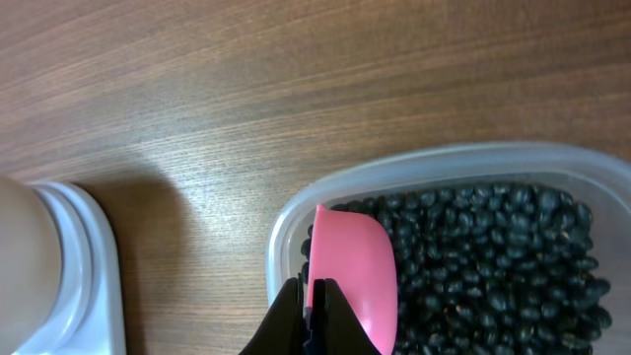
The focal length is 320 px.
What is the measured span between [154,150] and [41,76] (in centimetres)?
16.8

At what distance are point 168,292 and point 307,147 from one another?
0.166 m

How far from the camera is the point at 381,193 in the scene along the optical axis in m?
0.163

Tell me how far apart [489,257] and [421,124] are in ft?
0.290

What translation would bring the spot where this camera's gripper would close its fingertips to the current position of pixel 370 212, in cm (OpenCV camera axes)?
(3.1, -1.6, 7.4)

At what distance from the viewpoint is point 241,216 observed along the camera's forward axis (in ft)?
0.797

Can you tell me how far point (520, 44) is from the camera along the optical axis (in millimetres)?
188

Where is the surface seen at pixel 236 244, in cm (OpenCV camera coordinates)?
(-5.8, 5.1, 24.3)

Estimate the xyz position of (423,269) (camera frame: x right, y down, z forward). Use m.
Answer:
(0.058, 0.048, 0.166)

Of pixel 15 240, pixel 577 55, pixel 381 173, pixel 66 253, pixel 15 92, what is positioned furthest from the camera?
pixel 15 92

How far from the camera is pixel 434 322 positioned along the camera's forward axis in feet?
0.542

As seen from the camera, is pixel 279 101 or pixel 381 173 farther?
pixel 279 101

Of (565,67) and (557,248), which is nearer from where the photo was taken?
(557,248)

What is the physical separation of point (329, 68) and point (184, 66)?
0.126 meters

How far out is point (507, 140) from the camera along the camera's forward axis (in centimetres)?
18.8

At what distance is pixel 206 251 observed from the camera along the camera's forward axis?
251mm

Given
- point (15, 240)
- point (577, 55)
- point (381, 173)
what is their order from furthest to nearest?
point (15, 240) → point (577, 55) → point (381, 173)

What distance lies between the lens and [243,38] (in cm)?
24.9

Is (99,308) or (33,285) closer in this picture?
(33,285)

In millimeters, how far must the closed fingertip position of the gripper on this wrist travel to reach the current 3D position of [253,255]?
152

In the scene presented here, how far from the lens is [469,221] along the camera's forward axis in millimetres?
161

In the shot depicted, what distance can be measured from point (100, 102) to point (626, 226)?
378mm

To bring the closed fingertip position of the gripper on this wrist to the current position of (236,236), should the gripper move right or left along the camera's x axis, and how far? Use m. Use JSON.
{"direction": "left", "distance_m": 0.058}

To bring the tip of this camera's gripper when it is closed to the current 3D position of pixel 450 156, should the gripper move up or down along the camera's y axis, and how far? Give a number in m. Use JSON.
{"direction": "up", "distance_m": 0.043}

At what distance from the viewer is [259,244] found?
0.237 m

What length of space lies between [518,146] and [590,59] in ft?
0.348

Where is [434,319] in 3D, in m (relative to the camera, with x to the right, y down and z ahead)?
(0.063, 0.075, 0.165)
